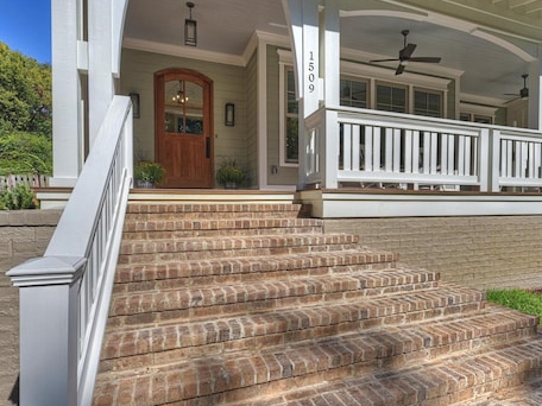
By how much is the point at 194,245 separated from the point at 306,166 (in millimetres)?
1936

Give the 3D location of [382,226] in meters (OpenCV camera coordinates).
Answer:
(1.30, 0.27, 4.07)

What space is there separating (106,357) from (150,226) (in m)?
1.51

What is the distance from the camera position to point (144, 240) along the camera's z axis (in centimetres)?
326

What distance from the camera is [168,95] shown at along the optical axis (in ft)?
22.2

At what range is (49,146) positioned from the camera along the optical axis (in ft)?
71.3

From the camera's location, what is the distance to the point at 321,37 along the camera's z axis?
4.55 metres

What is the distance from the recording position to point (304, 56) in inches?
174

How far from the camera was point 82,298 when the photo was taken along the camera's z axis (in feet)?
5.27

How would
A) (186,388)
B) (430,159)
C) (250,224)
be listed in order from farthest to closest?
(430,159), (250,224), (186,388)

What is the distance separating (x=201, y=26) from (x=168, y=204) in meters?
3.64

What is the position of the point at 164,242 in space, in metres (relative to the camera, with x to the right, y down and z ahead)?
(-0.89, 0.34, 3.13)

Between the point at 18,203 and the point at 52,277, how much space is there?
302cm

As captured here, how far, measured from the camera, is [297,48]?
14.4 feet

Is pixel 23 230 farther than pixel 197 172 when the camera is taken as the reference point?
No

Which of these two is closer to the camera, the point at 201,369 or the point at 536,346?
the point at 201,369

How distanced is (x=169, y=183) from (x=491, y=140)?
5353mm

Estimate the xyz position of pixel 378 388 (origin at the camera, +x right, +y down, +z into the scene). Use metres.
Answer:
(0.61, 1.06, 1.96)

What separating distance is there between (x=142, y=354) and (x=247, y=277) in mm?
1019

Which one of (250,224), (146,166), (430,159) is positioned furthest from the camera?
(146,166)

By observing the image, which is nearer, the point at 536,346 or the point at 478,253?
the point at 536,346

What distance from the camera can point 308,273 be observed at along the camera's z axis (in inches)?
120

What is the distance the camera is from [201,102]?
6.94 metres
